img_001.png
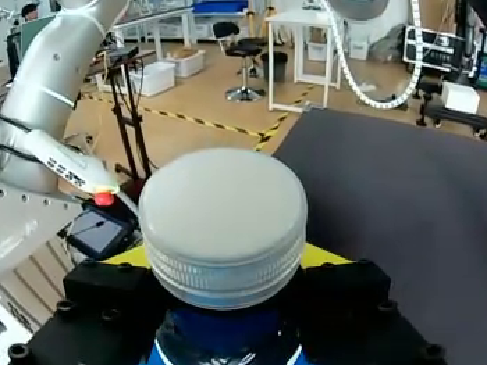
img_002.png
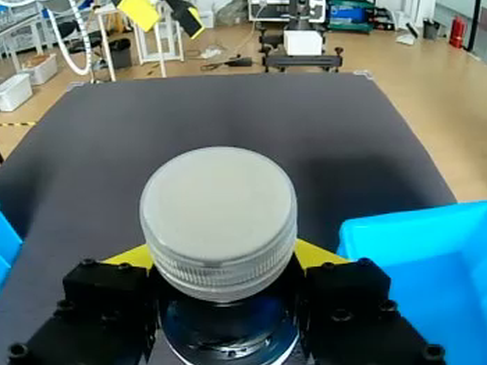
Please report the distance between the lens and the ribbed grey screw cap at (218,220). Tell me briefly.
Roughly 2.6 inches.

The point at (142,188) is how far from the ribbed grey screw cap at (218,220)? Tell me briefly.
Estimated: 12.2 inches.

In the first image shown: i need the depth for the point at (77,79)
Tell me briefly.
About 15.5 inches from the camera.

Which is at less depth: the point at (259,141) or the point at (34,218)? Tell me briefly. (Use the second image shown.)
Should be the point at (34,218).

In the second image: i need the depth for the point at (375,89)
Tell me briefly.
Approximately 20.6 inches.

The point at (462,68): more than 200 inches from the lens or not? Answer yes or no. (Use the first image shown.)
no

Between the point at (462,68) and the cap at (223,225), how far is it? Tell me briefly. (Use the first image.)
Best guess: 100.6 inches.

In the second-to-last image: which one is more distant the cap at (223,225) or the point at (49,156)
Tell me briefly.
The farther one is the point at (49,156).

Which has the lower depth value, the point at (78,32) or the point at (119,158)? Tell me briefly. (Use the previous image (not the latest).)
The point at (78,32) is closer.

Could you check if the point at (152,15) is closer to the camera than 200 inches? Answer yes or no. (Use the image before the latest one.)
yes

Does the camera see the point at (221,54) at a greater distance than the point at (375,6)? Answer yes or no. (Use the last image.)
no

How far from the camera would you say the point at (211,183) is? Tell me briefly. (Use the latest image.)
2.9 inches, roughly.

